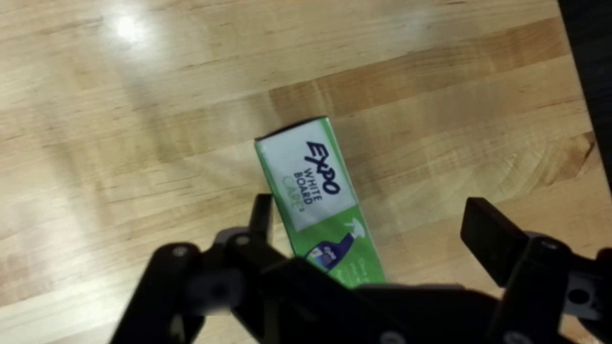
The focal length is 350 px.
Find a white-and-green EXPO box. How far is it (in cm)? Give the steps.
Location: (321, 201)
Endpoints: (284, 222), (357, 196)
Span in pixels = √((357 - 284)² + (222 - 196)²) = 77 px
True span ≈ 3.4 cm
Depth = focal length · true span / span in pixels = 350 · 3.4 / 77 = 15.5 cm
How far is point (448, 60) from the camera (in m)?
0.23
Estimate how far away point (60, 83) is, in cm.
20.2
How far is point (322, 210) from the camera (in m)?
0.15
